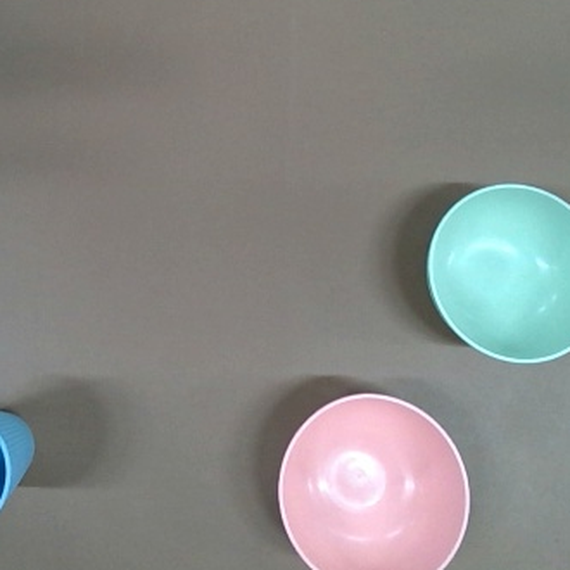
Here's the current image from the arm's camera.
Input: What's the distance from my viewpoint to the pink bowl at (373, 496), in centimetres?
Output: 51.1
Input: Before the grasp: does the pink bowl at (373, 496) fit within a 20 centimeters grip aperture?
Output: yes
